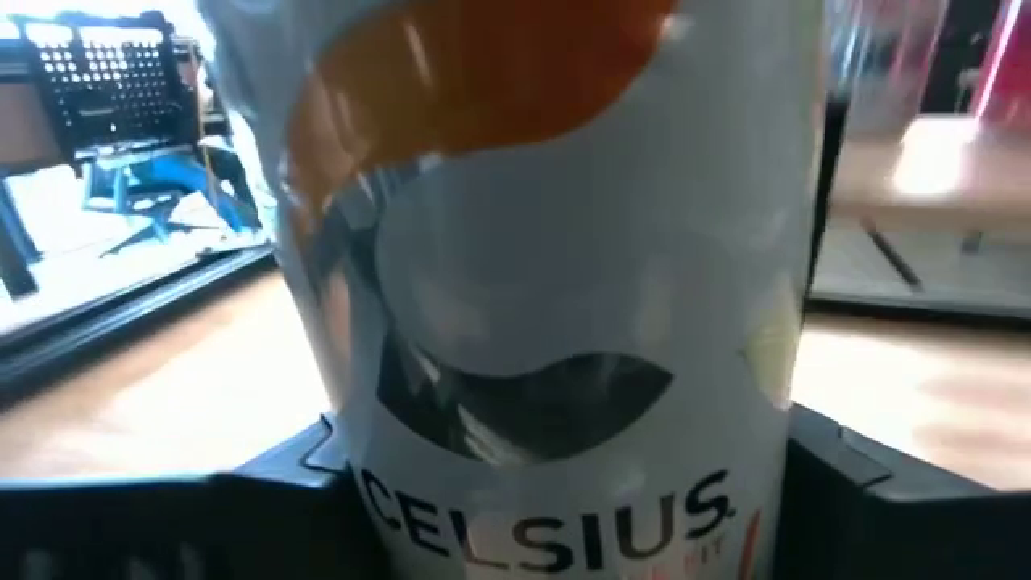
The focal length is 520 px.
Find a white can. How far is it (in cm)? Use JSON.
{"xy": [538, 155], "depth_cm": 4.5}
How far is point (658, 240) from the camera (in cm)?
4.8
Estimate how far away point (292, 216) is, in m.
0.053
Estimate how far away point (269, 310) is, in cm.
43.9
